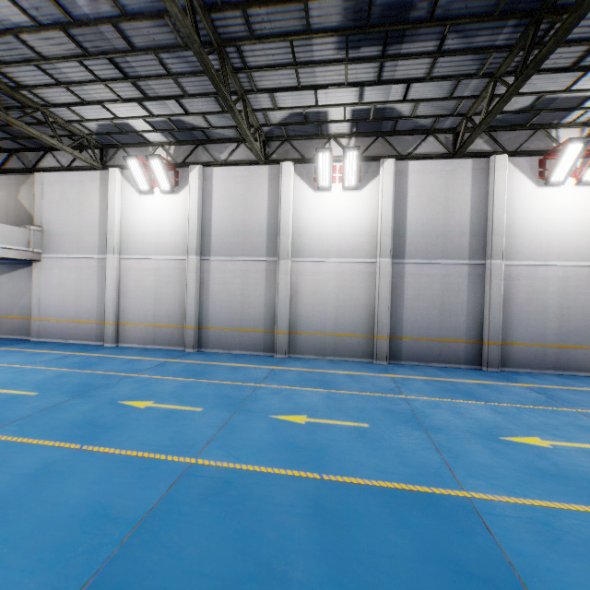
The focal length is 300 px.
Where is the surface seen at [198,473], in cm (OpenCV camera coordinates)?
(-141, 262, 433)

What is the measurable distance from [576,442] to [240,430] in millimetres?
6474

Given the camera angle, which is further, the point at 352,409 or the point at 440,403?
the point at 440,403

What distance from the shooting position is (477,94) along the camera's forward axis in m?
9.40

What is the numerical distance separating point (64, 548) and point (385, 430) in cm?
509

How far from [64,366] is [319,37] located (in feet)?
40.4

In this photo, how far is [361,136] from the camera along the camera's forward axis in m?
11.8

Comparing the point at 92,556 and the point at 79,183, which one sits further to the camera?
the point at 79,183

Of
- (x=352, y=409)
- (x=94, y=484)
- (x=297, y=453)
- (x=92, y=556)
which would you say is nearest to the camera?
(x=92, y=556)

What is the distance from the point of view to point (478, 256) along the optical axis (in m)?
11.2

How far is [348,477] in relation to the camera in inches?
171

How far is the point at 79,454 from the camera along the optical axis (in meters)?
4.73

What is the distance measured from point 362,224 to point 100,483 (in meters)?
10.9

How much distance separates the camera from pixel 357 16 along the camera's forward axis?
22.6 feet

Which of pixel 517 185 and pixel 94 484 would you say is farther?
pixel 517 185

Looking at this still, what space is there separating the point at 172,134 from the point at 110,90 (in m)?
2.85

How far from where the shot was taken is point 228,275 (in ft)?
41.5

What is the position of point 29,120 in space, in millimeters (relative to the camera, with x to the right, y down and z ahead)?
(-10544, -6926, 11695)

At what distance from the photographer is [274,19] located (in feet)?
23.1

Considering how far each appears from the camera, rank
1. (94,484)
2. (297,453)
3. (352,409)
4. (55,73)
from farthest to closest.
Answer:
(55,73)
(352,409)
(297,453)
(94,484)

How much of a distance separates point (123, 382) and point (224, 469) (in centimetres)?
549

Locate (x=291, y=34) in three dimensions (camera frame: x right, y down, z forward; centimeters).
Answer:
(-8, -655, 742)

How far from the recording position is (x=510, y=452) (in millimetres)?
5211
